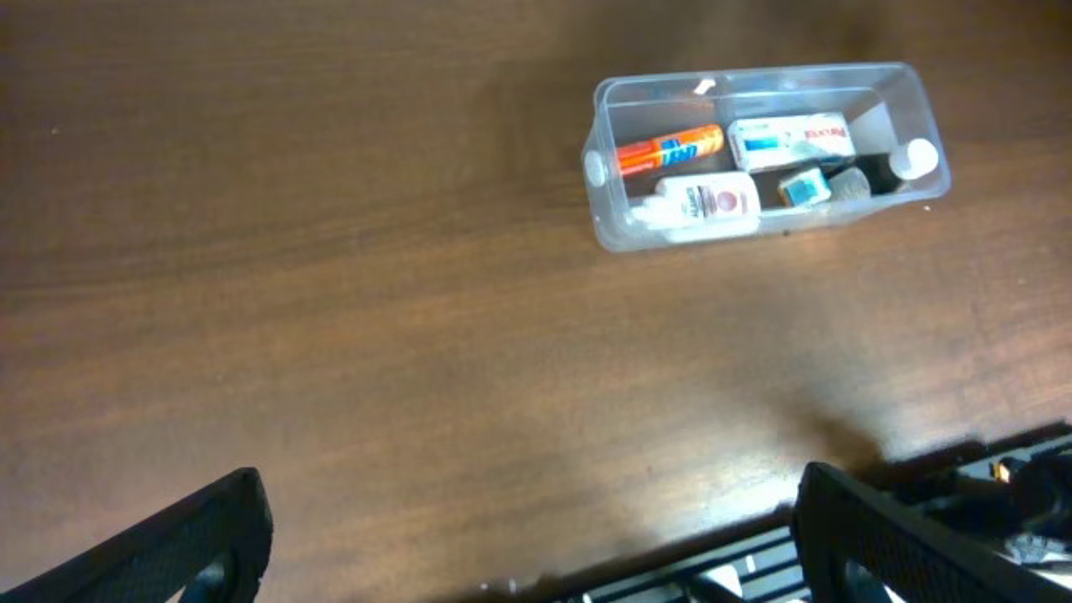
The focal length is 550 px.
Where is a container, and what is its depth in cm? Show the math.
Location: (649, 106)
Edge pixels: (582, 169), (935, 126)
Size in the image = sqrt((935 - 582)**2 + (169 - 126)**2) = 356 px
Actual size ~ 32.2 cm
Distance = focal length * actual size / size in the image = 550 * 32.2 / 356 = 49.7 cm
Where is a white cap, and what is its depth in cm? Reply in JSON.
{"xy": [913, 158], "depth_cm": 46.0}
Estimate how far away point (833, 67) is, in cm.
48.7
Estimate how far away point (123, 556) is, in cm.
6.4
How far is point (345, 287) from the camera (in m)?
0.47
